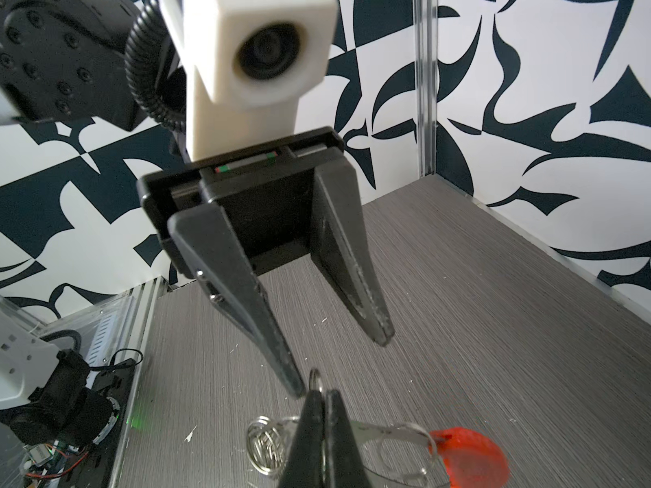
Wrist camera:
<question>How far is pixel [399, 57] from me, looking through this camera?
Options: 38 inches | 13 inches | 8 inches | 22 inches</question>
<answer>22 inches</answer>
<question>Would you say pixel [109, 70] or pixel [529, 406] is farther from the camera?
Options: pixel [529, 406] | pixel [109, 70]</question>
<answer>pixel [529, 406]</answer>
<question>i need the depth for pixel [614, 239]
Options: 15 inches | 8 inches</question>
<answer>15 inches</answer>
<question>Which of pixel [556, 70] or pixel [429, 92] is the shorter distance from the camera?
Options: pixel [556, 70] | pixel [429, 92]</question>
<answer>pixel [556, 70]</answer>
